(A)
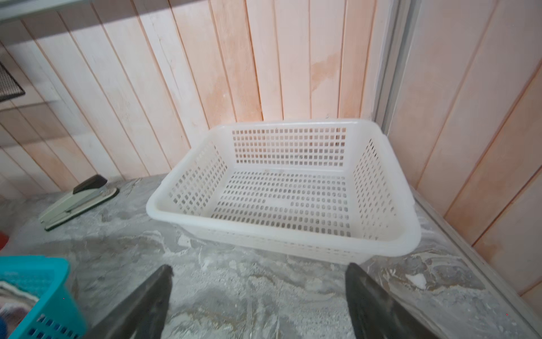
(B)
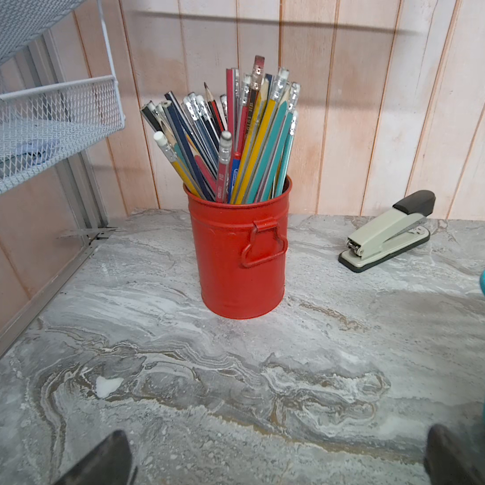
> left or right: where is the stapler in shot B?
right
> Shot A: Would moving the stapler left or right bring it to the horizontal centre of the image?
right
